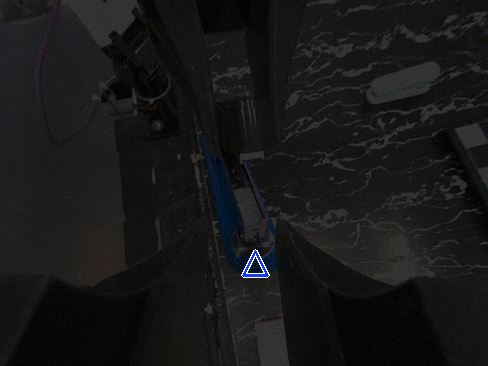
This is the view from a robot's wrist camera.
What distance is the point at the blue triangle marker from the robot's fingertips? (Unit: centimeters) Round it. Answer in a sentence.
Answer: The point at the blue triangle marker is located 5 centimetres from the end effector's fingertips.
